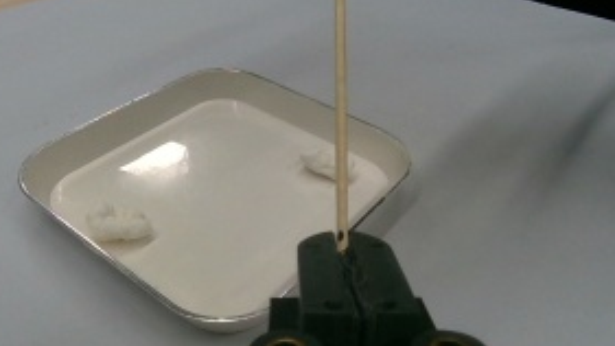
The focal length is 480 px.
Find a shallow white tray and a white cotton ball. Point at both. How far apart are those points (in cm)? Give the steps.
Shallow white tray: at (189, 156), depth: about 26.0 cm
White cotton ball: at (119, 224), depth: about 20.6 cm
Offset across the image: about 4.4 cm
Depth offset = 26.0 - 20.6 = 5.4 cm
Total distance = sqrt(offset across the image^2 + depth offset^2) = sqrt(4.4^2 + 5.4^2) = 7.0 cm
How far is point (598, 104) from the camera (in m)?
0.321
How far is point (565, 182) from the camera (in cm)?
26.1
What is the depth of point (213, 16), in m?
0.397
